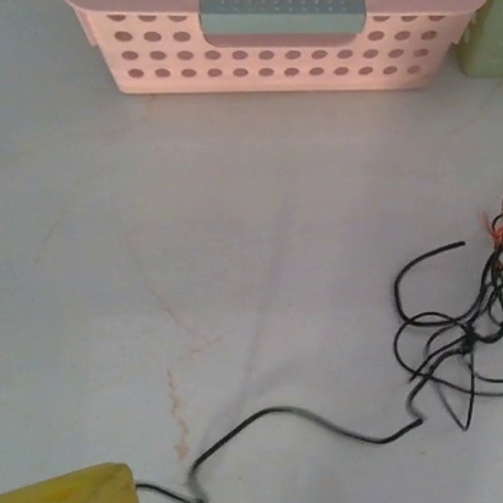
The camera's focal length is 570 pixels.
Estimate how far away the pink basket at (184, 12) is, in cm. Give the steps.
True size ≈ 19.3 cm
Edges: (77, 13), (474, 13)
Apparent size = 474 - 77 = 397 px
Depth = focal length * true size / apparent size = 570 * 19.3 / 397 = 27.7 cm
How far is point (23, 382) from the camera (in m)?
0.28
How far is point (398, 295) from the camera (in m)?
0.32
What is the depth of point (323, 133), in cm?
34.5
